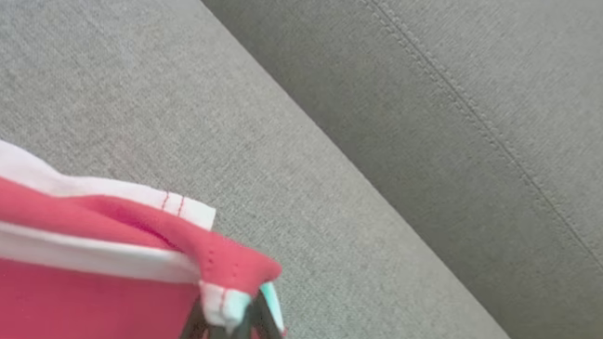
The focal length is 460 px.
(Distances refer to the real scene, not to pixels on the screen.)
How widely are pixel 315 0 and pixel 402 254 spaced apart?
0.704ft

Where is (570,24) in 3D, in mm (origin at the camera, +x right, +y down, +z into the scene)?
(227, -120, 457)

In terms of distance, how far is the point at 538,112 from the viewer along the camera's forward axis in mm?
384

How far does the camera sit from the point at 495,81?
0.378m

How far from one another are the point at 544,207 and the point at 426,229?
0.268ft

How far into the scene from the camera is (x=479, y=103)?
36.8 cm

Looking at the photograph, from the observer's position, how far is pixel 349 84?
371mm

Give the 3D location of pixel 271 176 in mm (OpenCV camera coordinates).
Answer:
(-13, 3, 195)

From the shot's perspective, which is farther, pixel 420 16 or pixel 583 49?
pixel 583 49

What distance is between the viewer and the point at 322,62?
0.371 metres

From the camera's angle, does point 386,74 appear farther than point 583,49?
No

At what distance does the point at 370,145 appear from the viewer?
379mm

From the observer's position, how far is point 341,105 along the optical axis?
37.6 cm

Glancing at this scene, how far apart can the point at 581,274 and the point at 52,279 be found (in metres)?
0.379

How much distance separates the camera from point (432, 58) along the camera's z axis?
0.366 metres

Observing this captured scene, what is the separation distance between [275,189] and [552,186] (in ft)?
0.860

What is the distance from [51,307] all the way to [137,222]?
0.041 meters

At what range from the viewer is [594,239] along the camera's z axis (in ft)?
1.229

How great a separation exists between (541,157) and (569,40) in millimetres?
129

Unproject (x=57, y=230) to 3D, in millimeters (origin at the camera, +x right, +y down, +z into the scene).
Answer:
(-74, 18, 130)
